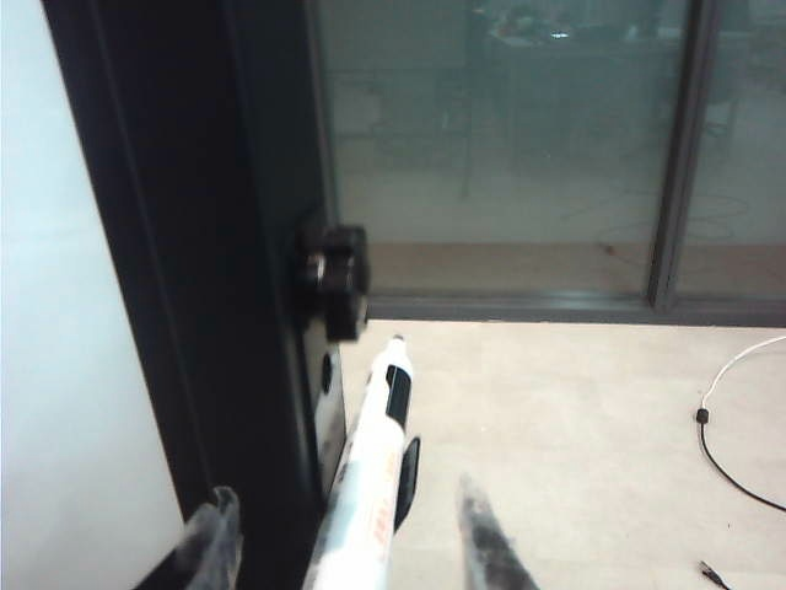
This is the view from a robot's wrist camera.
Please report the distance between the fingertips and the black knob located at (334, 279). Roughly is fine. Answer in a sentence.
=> Measured from the fingertips, the black knob located at (334, 279) is 4 centimetres away.
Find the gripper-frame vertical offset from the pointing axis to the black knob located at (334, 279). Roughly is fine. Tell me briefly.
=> You'd move 3 centimetres up.
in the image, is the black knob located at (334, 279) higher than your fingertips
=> Yes.
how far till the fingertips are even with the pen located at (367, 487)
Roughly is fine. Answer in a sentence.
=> The approach-axis offset between the TCP and the pen located at (367, 487) is 2 centimetres.
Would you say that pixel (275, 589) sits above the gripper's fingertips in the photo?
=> No.
